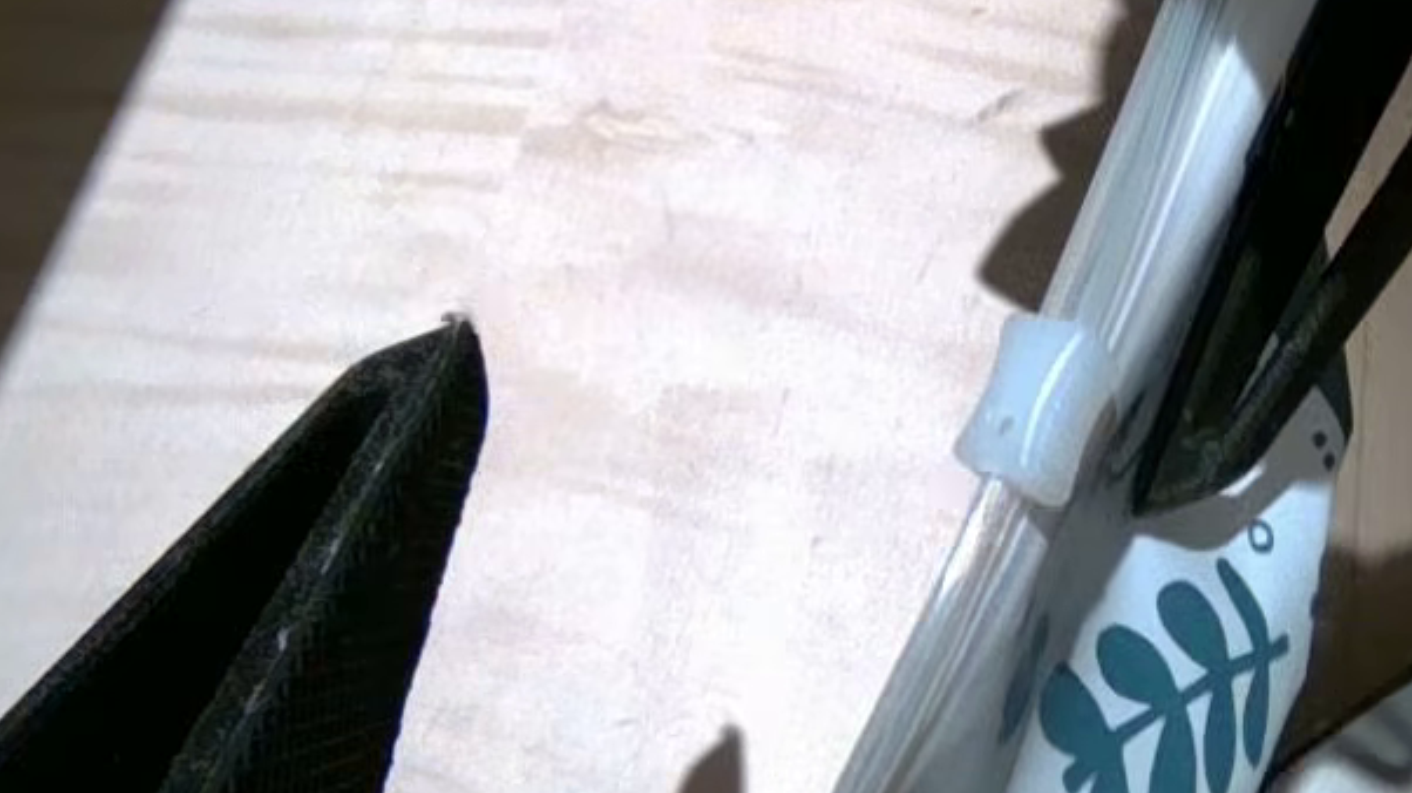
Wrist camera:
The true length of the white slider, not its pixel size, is 1.3 cm.
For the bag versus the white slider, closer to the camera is the white slider.
